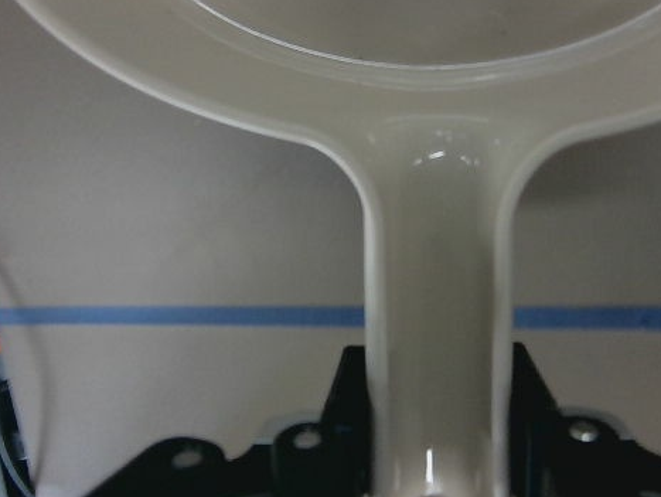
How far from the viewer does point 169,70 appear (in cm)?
15.3

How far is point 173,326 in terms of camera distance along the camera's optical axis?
342 millimetres

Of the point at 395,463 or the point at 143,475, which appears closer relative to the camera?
the point at 143,475

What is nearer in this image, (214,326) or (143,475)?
(143,475)

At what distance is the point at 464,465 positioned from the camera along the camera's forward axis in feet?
0.462

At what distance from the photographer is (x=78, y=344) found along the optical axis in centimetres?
36.8

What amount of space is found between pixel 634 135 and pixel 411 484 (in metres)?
0.163

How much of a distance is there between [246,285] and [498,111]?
194 mm

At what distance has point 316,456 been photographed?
10.6 cm

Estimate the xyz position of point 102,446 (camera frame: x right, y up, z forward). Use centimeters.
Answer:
(-12.6, -11.0, 38.6)

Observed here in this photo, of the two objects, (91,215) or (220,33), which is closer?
(220,33)

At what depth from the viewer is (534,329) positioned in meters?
0.274

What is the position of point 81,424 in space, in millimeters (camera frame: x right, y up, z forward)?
(-138, -97, 386)

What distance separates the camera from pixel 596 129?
0.130 meters

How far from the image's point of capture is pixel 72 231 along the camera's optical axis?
345 mm

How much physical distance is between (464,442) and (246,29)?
128mm

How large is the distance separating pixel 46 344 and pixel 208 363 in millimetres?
99

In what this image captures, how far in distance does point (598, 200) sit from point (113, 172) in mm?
221

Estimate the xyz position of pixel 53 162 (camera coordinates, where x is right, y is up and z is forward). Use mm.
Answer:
(-136, 43, 336)

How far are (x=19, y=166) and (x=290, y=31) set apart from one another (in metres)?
0.210

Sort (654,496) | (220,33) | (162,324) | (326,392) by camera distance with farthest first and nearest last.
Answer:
(162,324) > (326,392) > (220,33) > (654,496)

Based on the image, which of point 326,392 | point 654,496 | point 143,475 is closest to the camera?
point 654,496

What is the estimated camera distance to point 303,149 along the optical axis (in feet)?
0.948
